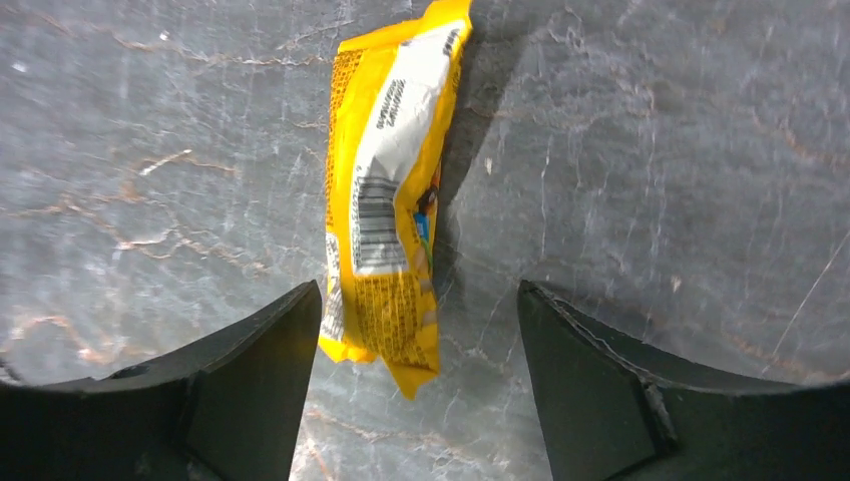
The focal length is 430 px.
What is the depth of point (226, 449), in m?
0.078
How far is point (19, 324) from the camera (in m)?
0.247
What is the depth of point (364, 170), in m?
0.130
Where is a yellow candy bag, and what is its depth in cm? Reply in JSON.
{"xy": [397, 64], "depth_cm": 13.3}
